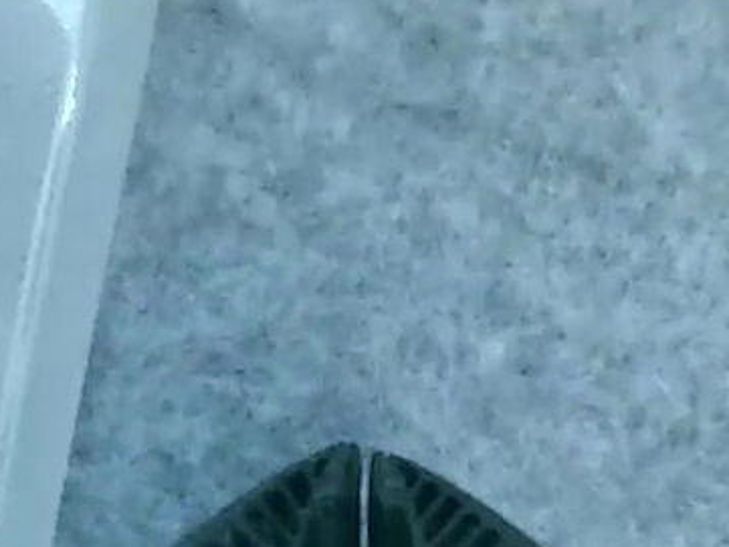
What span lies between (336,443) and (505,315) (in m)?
0.034

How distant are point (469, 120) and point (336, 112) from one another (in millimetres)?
23

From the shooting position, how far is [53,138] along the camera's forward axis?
0.158m

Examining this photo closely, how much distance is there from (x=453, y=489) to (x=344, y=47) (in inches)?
3.31

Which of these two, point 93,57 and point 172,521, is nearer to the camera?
point 172,521

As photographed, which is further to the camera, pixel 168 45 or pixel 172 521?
pixel 168 45

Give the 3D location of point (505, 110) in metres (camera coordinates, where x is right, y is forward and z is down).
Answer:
(0.025, 0.158, -0.029)

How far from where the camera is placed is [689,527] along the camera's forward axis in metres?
0.136

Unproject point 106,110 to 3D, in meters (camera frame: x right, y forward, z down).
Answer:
(-0.044, 0.159, -0.028)

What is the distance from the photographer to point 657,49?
0.161 meters

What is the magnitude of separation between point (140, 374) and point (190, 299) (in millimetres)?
14

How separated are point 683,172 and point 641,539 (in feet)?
0.203

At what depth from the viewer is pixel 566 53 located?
16.1cm

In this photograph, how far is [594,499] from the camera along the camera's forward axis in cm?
13.8

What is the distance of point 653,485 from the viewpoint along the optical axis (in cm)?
13.8

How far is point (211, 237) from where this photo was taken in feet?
0.500

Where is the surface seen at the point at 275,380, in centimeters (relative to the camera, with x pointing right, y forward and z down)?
(-1.4, 14.6, 1.7)

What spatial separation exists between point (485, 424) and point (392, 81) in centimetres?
6.2

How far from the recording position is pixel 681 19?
16.3cm

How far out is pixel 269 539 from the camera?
11.0 centimetres

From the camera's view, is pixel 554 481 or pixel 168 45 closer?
pixel 554 481
